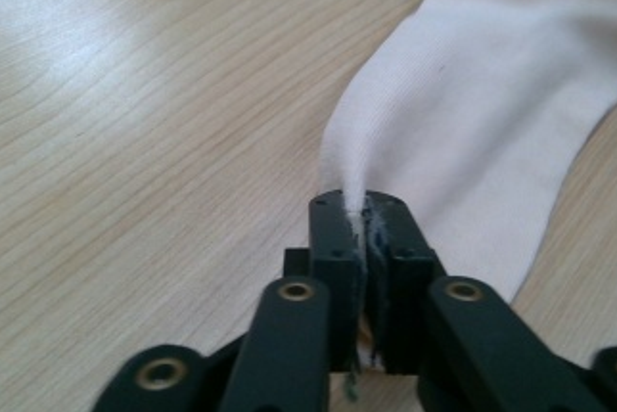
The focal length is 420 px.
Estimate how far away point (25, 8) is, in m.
0.165
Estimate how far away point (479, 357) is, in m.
0.057
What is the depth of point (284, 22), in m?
0.167
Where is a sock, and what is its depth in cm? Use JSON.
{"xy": [474, 104], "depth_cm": 13.4}
